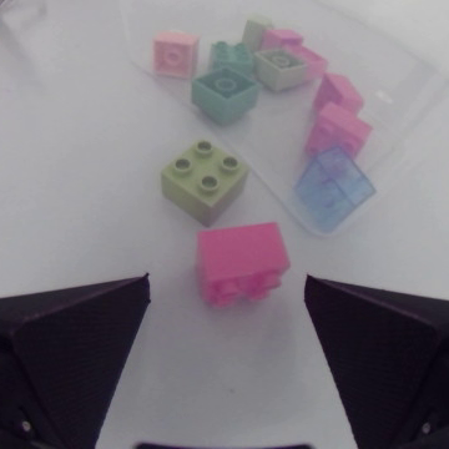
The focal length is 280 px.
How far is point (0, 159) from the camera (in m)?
0.145
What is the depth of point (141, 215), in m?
0.139
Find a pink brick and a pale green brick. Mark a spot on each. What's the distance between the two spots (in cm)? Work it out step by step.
Pink brick: pixel (243, 260), depth ≈ 10.1 cm
Pale green brick: pixel (205, 176), depth ≈ 12.9 cm
Offset across the image ≈ 3.7 cm
Depth offset = 12.9 - 10.1 = 2.8 cm
Total distance = sqrt(offset across the image^2 + depth offset^2) = sqrt(3.7^2 + 2.8^2) = 4.6 cm
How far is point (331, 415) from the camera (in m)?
0.096
